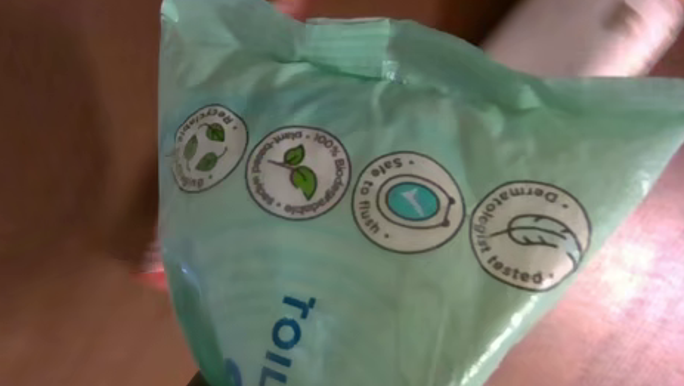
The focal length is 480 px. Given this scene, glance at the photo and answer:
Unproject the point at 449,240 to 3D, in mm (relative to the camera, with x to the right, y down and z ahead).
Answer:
(16, 7, 73)

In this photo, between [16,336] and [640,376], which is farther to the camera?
[640,376]

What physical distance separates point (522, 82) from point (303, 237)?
0.046m

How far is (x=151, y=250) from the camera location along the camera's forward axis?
204mm

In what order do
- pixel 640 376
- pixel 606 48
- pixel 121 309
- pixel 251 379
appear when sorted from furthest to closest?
pixel 640 376 > pixel 121 309 > pixel 606 48 > pixel 251 379

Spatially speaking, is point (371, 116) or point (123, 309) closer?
point (371, 116)

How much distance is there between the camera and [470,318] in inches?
2.72

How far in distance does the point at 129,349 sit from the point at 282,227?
172mm

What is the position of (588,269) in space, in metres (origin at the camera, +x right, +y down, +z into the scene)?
(0.118, 0.037, 0.244)

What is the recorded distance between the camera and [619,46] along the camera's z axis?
0.179 m

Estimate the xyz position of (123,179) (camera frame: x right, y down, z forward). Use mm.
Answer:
(-94, -6, 198)

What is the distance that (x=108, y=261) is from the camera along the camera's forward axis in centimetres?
20.0

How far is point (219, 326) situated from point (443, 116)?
4.9 centimetres

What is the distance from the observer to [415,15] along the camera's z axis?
0.214m

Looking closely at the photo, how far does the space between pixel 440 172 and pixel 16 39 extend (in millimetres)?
193

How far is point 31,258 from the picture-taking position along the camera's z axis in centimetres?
19.4

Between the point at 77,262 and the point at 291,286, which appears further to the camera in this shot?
the point at 77,262

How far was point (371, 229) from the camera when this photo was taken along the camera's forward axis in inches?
2.85

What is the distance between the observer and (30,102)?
18.8 cm

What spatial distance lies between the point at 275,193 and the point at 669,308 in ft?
0.841

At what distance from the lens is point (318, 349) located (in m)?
0.067

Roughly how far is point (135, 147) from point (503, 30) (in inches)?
6.25

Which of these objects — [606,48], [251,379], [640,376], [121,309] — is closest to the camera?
[251,379]
